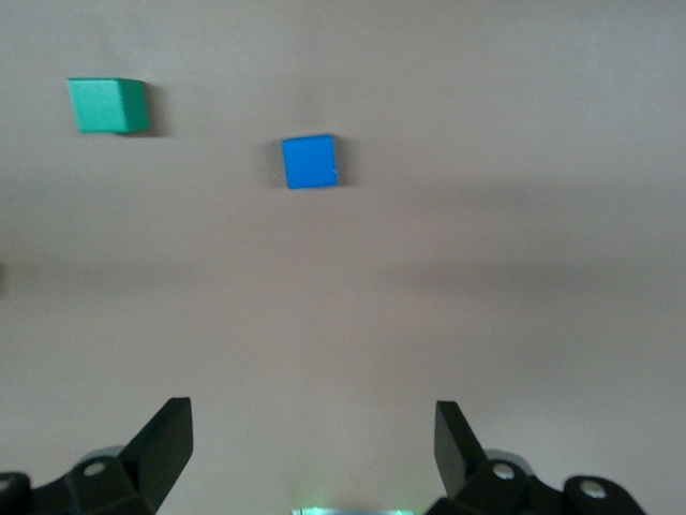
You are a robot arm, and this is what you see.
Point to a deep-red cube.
There isn't a deep-red cube in this view.
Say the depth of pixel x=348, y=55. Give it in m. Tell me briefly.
I'd say 0.421 m.
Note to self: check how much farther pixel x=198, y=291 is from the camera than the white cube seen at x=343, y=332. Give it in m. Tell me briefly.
No white cube in view, so I can't say.
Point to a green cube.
x=106, y=104
